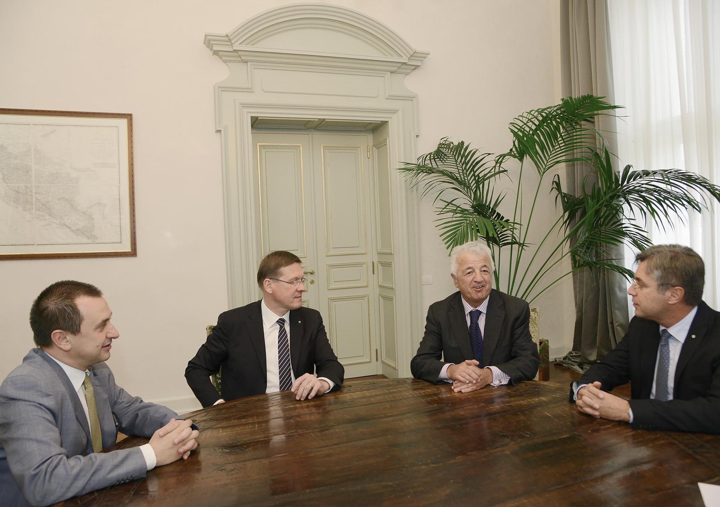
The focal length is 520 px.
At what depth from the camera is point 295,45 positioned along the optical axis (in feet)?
15.7

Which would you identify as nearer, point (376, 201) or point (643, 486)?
point (643, 486)

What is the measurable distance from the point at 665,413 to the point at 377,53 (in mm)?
4233

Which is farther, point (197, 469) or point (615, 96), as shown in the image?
point (615, 96)

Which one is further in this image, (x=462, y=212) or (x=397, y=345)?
(x=397, y=345)

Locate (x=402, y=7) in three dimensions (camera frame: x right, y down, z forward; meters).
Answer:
(0.42, -2.45, 5.20)

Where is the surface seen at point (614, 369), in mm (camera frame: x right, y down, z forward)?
(1091, 499, 2240)

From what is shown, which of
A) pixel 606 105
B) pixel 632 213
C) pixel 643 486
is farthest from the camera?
pixel 632 213

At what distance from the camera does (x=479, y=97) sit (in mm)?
5512

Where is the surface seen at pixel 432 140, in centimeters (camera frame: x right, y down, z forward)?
(74, -115, 532)

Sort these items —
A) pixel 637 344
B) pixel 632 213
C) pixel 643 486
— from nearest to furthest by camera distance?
1. pixel 643 486
2. pixel 637 344
3. pixel 632 213

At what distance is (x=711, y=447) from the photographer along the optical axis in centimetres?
153

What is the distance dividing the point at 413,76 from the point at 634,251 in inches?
110

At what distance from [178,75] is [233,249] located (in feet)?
5.14

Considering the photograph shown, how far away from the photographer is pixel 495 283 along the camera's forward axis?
4.90 meters

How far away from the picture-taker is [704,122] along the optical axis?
165 inches

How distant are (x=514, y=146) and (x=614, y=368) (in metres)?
2.73

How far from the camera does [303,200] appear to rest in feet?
17.4

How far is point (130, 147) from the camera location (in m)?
4.38

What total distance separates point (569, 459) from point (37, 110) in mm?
4476

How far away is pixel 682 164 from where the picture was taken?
14.8 ft

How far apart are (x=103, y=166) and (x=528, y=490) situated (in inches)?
164

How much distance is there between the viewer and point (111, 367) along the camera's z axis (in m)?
4.41
